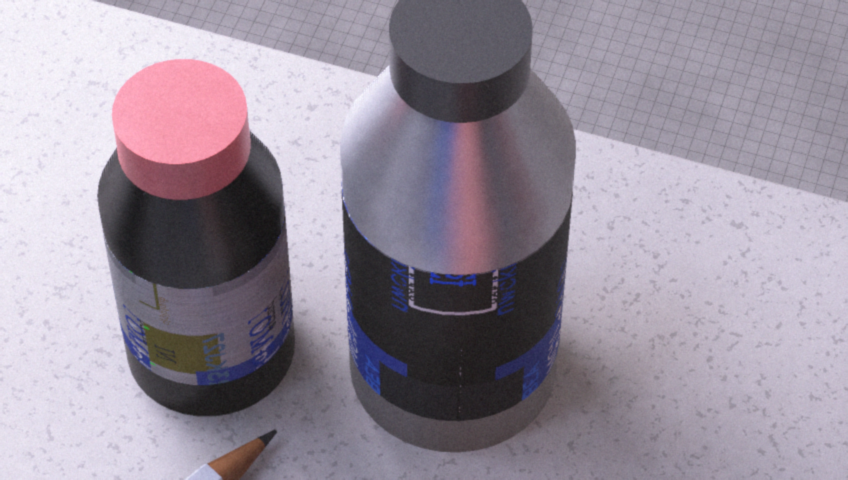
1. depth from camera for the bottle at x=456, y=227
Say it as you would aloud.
Four hundred ninety-two millimetres.
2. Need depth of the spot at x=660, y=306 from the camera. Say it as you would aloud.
Five hundred ninety-two millimetres.
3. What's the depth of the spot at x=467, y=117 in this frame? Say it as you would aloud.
Four hundred seventy-eight millimetres.
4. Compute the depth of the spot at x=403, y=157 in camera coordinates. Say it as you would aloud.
Four hundred eighty-nine millimetres.
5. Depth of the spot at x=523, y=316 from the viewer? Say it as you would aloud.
Five hundred twenty-six millimetres.
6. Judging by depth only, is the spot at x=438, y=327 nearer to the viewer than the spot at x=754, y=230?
Yes.
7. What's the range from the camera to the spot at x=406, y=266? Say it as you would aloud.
Five hundred six millimetres.
